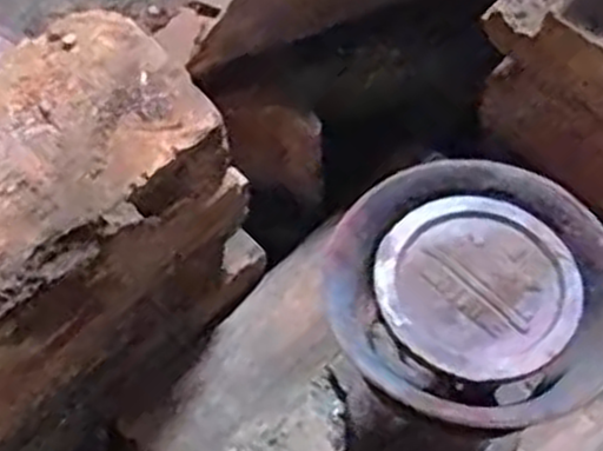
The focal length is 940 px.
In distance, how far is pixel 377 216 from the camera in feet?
1.429

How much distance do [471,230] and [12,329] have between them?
0.674 feet

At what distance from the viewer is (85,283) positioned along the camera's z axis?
0.411 metres

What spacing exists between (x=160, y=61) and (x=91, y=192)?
7.5 cm

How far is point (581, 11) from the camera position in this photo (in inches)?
19.35

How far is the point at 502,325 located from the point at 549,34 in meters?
0.185

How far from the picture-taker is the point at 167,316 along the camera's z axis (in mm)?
515

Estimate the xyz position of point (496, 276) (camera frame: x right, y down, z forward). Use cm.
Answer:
(8.6, 2.2, 41.3)

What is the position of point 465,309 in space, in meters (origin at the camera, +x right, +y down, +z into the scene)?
(0.070, 0.036, 0.402)

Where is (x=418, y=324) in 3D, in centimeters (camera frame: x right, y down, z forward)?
(4.9, 4.2, 39.6)

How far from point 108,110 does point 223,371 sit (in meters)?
0.180

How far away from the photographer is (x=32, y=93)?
429 mm

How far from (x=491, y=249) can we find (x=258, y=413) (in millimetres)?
183

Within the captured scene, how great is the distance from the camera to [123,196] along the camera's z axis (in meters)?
0.409

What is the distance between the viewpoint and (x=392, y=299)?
1.313ft

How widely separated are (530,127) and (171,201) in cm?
24.1

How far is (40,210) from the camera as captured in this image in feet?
1.313

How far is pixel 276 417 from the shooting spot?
20.97 inches
